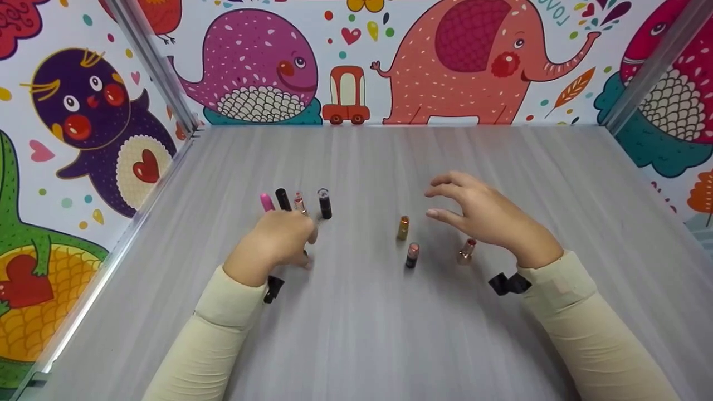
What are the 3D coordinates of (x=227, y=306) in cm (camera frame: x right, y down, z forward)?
(-15.6, 13.3, 34.7)

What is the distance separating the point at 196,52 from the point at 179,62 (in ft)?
0.20

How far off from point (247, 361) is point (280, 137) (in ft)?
1.78

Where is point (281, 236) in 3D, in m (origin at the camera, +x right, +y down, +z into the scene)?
(-0.101, 0.054, 0.387)

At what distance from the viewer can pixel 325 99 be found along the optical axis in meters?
0.80

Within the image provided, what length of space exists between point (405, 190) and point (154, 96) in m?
0.69

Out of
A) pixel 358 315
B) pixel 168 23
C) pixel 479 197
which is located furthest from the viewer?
pixel 168 23

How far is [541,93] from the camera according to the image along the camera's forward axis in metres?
0.77

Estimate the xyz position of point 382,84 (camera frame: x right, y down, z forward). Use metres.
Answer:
(0.066, -0.292, 0.763)

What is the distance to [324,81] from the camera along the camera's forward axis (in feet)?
2.51

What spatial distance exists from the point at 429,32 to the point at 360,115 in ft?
0.89

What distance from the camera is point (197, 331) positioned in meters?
0.35

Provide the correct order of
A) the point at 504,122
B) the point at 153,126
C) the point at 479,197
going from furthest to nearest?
1. the point at 504,122
2. the point at 153,126
3. the point at 479,197

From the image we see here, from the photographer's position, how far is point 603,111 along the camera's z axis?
793 mm

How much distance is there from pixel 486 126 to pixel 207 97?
2.587ft

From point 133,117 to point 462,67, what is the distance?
0.81 meters

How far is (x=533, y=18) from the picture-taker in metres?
0.64

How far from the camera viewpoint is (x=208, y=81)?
78.2 centimetres

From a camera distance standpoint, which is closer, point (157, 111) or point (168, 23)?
point (168, 23)

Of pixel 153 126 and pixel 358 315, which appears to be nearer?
pixel 358 315

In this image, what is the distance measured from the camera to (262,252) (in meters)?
0.37

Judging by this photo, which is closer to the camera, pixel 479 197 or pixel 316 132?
pixel 479 197

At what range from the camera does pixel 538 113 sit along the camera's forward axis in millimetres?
807
